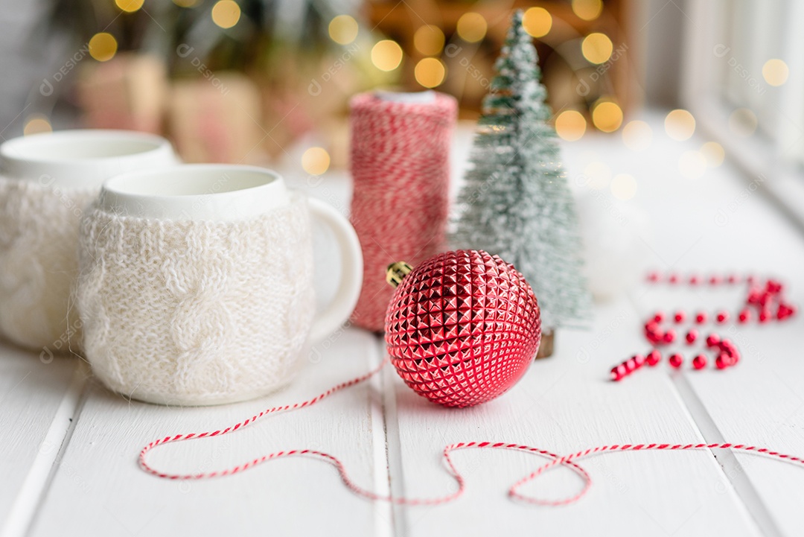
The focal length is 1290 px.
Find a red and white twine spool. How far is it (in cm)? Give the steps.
Pixel: (398, 189)
Edges: (379, 331), (409, 102)
Size in pixels = √((409 − 379)² + (331 − 102)²) = 231 px
True size ≈ 11.3 cm
Distance = focal length × true size / size in pixels = 1290 × 11.3 / 231 = 63.1 cm
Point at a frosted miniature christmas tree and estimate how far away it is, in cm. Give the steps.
Pixel: (524, 188)
Edges: (514, 13), (546, 342)
Size in pixels = √((546 − 514)² + (342 − 13)²) = 331 px
True size ≈ 15.6 cm
Distance = focal length × true size / size in pixels = 1290 × 15.6 / 331 = 60.8 cm
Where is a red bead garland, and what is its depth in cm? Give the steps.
Pixel: (719, 345)
Edges: (611, 371), (783, 290)
Size in pixels = √((783 − 611)² + (371 − 290)²) = 190 px
True size ≈ 9.8 cm
Distance = focal length × true size / size in pixels = 1290 × 9.8 / 190 = 66.5 cm
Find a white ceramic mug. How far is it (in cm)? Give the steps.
Pixel: (206, 282)
Edges: (78, 306), (360, 253)
Size in pixels = √((360 − 78)² + (306 − 253)²) = 287 px
True size ≈ 12.2 cm
Distance = focal length × true size / size in pixels = 1290 × 12.2 / 287 = 54.8 cm
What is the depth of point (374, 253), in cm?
64.8
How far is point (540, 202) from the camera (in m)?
0.612
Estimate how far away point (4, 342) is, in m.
0.637
